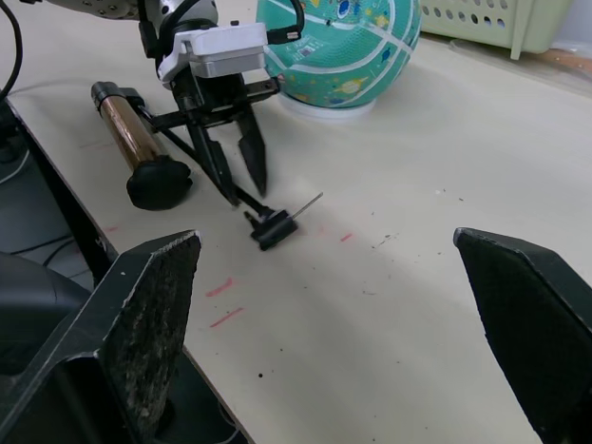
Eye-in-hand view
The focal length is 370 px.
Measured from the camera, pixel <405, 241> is 0.278m away.
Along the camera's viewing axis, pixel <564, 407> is 0.064m out.
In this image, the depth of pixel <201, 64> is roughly 0.236m.
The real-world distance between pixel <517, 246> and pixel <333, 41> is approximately 0.300m.
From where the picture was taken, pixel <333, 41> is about 0.329m away.
